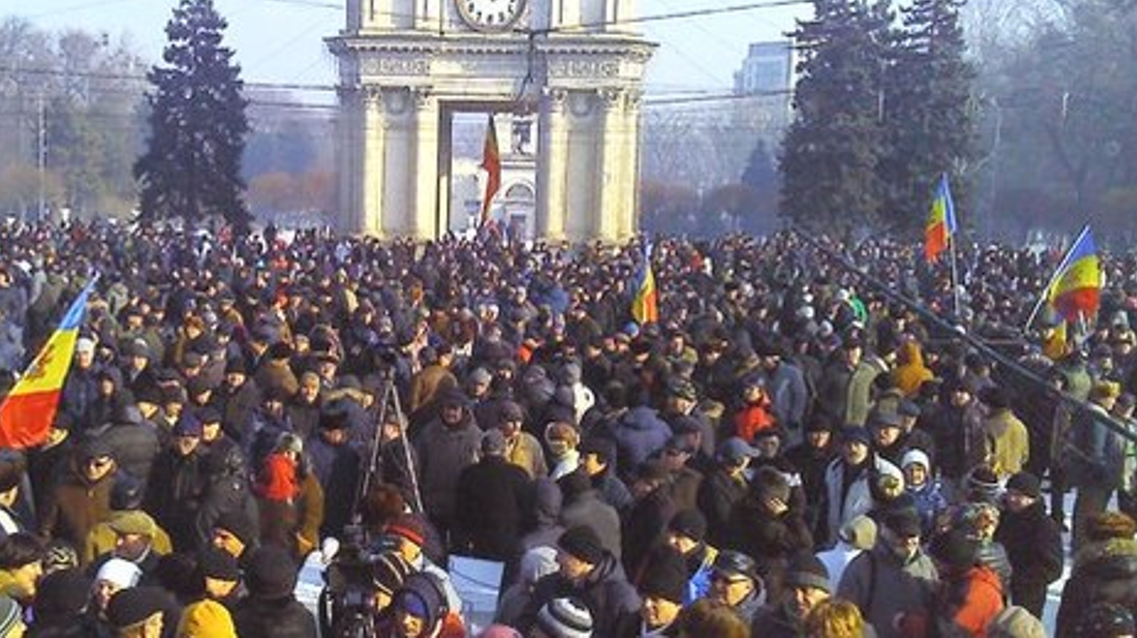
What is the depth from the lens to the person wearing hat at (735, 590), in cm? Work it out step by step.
Edges: (711, 569), (766, 599)
Actual span across the line of sight ≈ 22.5 cm
Span in the image = √((766 − 711)² + (599 − 569)²) = 63 px
Focal length ≈ 1780 px
Depth = focal length × actual span / span in the image = 1780 × 22.5 / 63 = 635.7 cm
